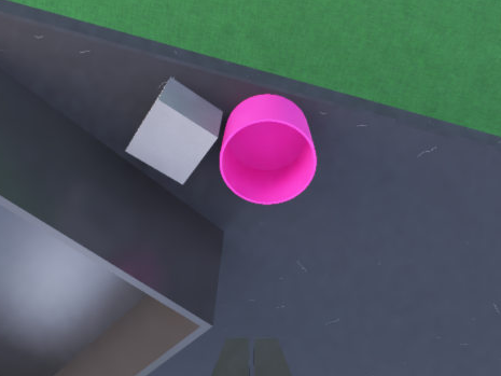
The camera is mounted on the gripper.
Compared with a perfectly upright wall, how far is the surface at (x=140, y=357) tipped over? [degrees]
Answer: 0
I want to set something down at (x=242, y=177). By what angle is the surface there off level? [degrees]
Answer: 89
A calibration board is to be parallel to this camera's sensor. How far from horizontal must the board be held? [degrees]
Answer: 32
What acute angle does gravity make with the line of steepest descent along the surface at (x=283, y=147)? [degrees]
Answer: 90
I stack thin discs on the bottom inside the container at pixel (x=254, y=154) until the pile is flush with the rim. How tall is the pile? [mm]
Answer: 40
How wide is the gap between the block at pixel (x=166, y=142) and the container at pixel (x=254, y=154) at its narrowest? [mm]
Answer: 5
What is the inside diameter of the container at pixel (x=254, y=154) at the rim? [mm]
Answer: 55
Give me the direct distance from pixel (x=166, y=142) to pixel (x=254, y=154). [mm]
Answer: 69
